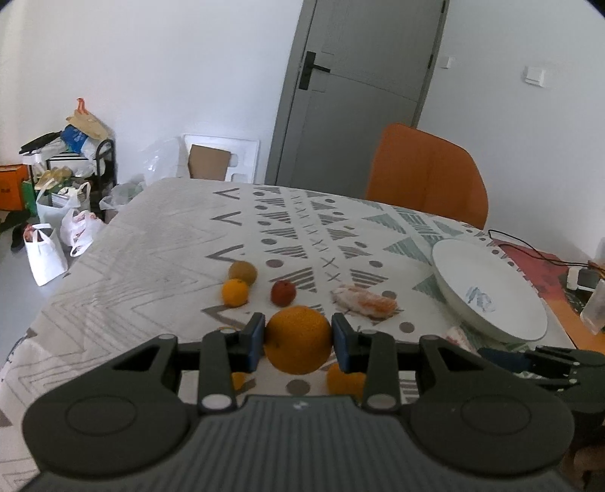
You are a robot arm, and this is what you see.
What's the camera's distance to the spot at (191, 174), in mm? roughly 1563 millimetres
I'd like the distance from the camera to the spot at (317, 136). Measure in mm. roughly 1600 millimetres
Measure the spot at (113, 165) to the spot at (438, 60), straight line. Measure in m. roughly 2.186 metres
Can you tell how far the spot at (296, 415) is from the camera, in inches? roughly 2.2 inches
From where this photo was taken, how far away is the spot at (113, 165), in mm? roughly 1452 millimetres
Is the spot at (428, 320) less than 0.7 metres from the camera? yes
